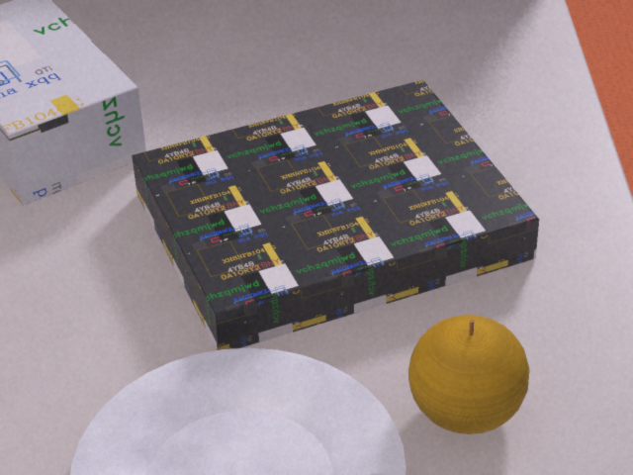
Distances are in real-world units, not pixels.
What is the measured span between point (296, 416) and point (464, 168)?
22.6cm

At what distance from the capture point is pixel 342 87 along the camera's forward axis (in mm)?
1124

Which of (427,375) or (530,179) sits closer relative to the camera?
(427,375)

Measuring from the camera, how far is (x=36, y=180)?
40.03 inches

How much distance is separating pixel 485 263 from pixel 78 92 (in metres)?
0.307

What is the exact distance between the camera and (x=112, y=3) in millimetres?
1227

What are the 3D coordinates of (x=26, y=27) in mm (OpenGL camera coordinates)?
(-215, 156, -1085)

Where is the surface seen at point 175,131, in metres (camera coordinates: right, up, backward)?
(-0.105, 0.079, -1.086)

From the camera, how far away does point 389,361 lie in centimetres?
89.8

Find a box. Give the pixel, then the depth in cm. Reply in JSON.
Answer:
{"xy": [329, 213], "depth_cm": 95.2}

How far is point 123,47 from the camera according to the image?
1174mm

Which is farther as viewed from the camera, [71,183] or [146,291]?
[71,183]

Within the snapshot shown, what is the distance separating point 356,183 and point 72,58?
0.234 metres

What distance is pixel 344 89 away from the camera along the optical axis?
112.2 cm

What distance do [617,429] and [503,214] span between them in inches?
6.62

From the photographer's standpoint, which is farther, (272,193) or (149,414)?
(272,193)

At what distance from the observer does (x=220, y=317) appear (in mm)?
886

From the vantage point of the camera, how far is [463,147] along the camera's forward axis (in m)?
1.002
